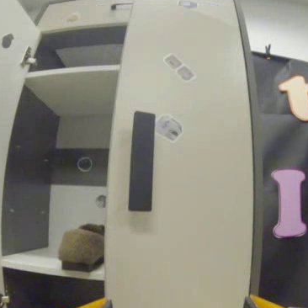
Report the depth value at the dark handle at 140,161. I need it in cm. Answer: About 43.0 cm.
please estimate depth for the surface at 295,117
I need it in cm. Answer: About 107.8 cm.
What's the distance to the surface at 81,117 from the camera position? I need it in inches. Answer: About 31.5 in.
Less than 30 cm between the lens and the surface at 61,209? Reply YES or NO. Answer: NO.
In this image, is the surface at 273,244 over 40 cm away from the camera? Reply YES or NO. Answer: YES.
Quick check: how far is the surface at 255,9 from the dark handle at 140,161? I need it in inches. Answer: About 63.9 in.
